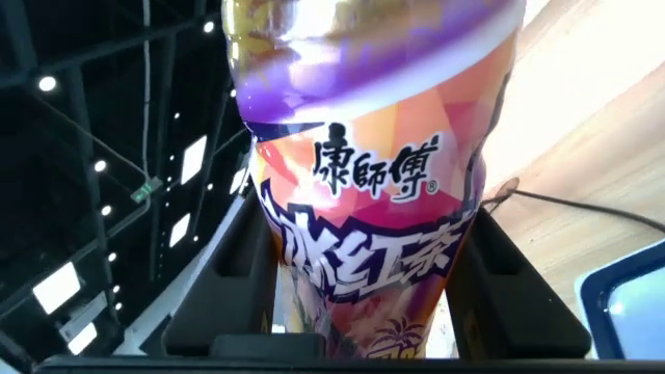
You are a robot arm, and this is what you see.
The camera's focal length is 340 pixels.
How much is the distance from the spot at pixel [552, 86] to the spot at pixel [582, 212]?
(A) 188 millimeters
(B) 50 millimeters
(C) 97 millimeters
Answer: (A)
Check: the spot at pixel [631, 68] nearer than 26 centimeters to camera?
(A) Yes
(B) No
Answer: (B)
